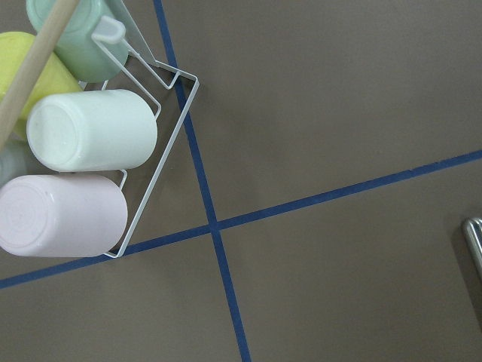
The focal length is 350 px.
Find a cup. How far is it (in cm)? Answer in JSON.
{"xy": [61, 215], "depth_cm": 25.3}
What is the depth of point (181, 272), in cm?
39.7
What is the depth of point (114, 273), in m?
0.399
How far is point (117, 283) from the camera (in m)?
0.397
